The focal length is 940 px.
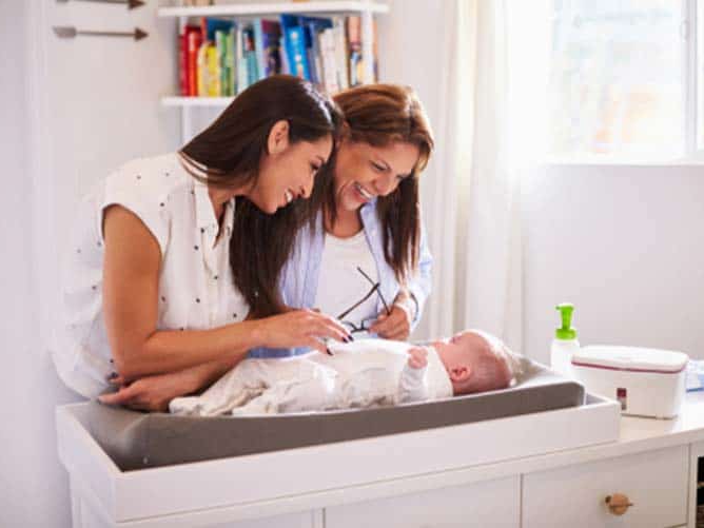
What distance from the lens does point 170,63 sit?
3.45 metres

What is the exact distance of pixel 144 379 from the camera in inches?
60.5

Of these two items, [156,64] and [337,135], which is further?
[156,64]

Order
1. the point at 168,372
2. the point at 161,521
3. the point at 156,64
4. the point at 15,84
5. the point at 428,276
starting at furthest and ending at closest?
the point at 156,64 → the point at 15,84 → the point at 428,276 → the point at 168,372 → the point at 161,521

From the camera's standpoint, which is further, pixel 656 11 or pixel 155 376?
pixel 656 11

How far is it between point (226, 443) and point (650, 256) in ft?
5.97

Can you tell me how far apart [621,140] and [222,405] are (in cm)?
194

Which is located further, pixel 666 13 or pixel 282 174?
pixel 666 13

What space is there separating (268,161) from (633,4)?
5.92ft

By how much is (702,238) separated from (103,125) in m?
1.99

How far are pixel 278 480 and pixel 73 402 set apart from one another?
99cm

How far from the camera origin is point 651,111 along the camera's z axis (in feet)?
9.68

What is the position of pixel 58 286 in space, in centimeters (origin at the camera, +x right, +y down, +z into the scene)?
(-92, 7, 296)

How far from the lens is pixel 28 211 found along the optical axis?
2.91 meters

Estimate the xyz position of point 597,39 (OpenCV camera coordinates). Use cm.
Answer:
(79, -72, 303)

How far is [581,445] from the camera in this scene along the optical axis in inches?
65.3

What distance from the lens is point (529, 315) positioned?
313cm

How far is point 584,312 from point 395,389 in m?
1.51

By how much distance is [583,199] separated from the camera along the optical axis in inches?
117

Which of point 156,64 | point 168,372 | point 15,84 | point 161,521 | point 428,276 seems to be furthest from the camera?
point 156,64

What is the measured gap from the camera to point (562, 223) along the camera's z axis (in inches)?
119

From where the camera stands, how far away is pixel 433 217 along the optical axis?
3157mm

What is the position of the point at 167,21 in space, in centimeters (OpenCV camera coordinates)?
(-67, -88, 341)
